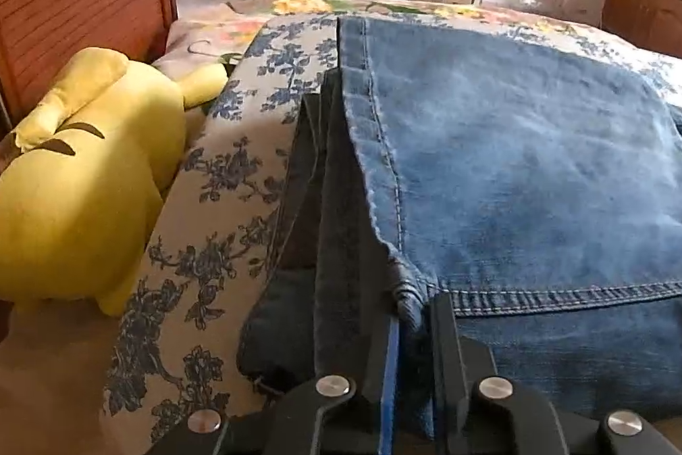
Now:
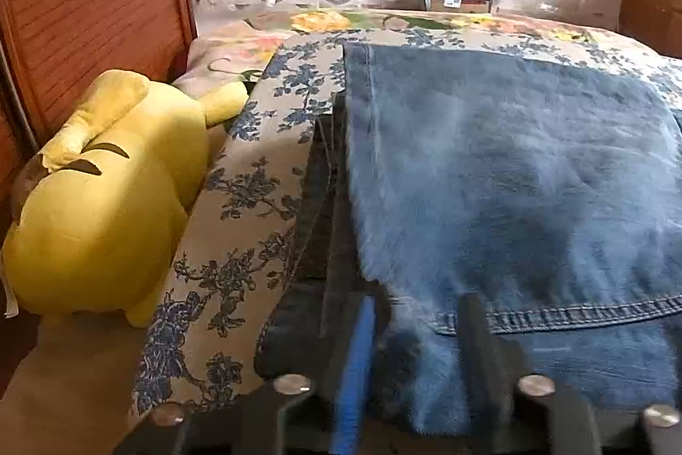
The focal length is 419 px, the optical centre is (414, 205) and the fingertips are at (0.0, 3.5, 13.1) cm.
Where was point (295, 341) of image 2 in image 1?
[281, 334]
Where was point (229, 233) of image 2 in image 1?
[208, 216]
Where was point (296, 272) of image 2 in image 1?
[281, 259]
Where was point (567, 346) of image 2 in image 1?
[578, 330]
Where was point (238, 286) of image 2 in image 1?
[217, 274]
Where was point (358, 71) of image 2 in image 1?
[354, 40]
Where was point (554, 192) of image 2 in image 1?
[554, 178]
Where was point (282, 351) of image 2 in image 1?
[267, 345]
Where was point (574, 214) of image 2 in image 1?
[573, 204]
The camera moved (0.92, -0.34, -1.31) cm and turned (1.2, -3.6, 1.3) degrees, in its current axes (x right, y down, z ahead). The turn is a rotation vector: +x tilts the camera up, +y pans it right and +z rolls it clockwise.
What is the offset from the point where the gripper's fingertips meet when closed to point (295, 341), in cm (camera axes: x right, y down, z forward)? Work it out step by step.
Match in image 1: (281, 334)
Lens distortion: small
Corrected for the turn = (281, 334) rotated by (-1.2, 3.6, -1.3) degrees = (312, 344)
Parallax in x = 312 - 295 = 17 px
Pixels from centre = 312 - 414 = -102 px
Depth = (focal length · move right - pixels from centre · move ahead) / parallax = (419 · 0.92 - (-102) · (-1.31)) / 17 = (385.48 - 133.62) / 17 = 251.86 / 17 = 14.8 cm
Right of the camera ≈ -4.5 cm
Down from the camera ≈ 5.1 cm
Offset = (right, down, depth) - fingertips = (-4.5, 5.1, 14.8) - (0.0, 3.5, 13.1) = (-4.5, 1.6, 1.7) cm
Would closing now pinch that exact spot? no
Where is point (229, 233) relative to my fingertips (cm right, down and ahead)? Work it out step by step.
Match in image 1: (208, 216)
Lens distortion: too large to triangulate
Estimated depth ≈ 21.4 cm
Right of the camera ≈ -10.1 cm
Down from the camera ≈ 1.6 cm
Offset = (right, down, depth) - fingertips = (-10.1, 1.6, 21.4) - (0.0, 3.5, 13.1) = (-10.1, -1.9, 8.3) cm
Would closing now pinch that exact spot? no
